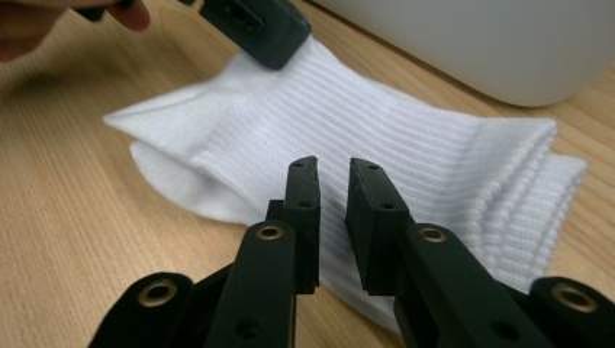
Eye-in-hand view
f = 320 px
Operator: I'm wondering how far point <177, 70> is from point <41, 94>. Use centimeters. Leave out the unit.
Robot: 7.3
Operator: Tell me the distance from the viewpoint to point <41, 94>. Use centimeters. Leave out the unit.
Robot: 16.8
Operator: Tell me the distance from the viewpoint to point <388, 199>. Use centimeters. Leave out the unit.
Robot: 7.6
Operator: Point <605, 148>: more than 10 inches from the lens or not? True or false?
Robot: False
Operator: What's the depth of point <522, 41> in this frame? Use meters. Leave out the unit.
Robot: 0.121
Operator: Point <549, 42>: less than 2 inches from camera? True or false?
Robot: False
